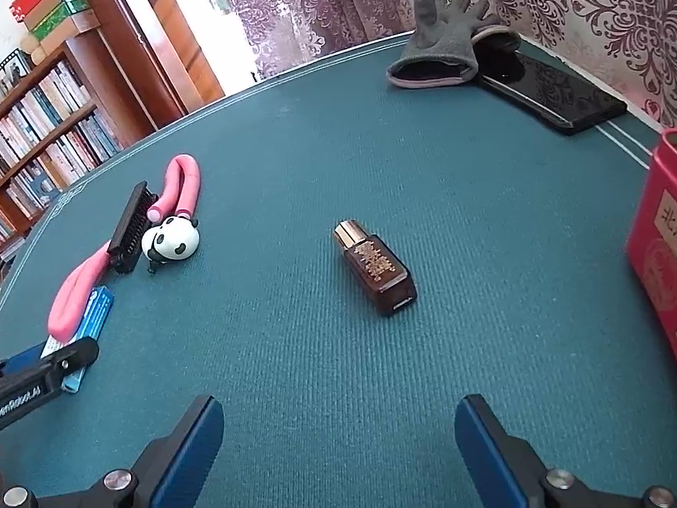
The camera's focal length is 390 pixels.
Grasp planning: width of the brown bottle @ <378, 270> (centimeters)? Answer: 2.0 cm
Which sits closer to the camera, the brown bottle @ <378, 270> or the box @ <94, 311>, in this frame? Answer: the brown bottle
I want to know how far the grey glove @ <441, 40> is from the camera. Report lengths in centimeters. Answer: 31.0 cm
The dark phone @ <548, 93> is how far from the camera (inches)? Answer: 9.5 in
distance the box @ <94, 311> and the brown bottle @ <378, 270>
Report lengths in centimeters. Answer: 22.3 cm
